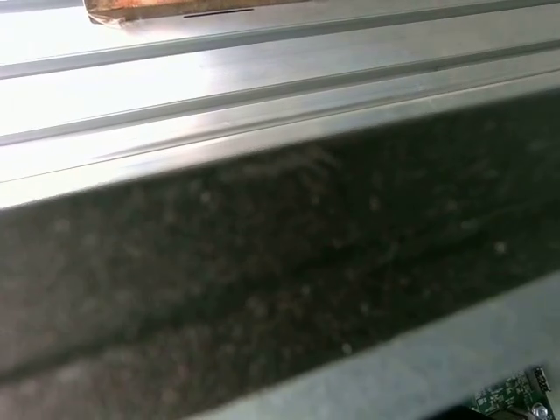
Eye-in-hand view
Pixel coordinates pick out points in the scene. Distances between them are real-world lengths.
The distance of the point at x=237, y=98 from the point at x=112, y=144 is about 77mm.
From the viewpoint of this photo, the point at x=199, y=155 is 199mm away.
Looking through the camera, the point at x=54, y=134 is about 187mm away.
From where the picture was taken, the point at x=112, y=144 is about 192mm away.
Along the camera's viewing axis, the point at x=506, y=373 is 183mm out.
